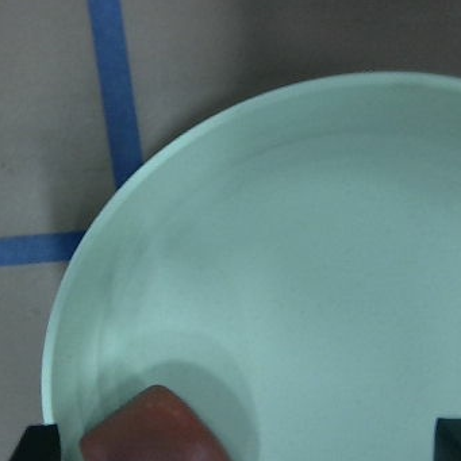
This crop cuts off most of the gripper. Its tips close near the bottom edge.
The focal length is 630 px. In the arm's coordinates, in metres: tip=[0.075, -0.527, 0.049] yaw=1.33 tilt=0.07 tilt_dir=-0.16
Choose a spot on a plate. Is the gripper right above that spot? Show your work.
Plate: pixel (362, 257)
Where the gripper would land: (231, 357)
Offset right in the picture ~ 0.043 m
Offset up in the picture ~ 0.034 m
Picture right, in the arm's axes = (cos(yaw), sin(yaw)) = (cos(1.33), sin(1.33)) = (0.238, 0.971)
Picture up, in the arm's axes = (-sin(yaw), cos(yaw)) = (-0.971, 0.238)
Move = offset right * picture right + offset up * picture up = 0.043 * (0.238, 0.971) + 0.034 * (-0.971, 0.238) = (-0.023, 0.050) m
Target = tip + move = (0.075, -0.527) + (-0.023, 0.050) = (0.052, -0.477) m
Distance to move = sqrt((-0.023)**2 + 0.050**2) = 0.055 m
Lined up (within 0.02 m)? 0.055 >= 0.02, so no
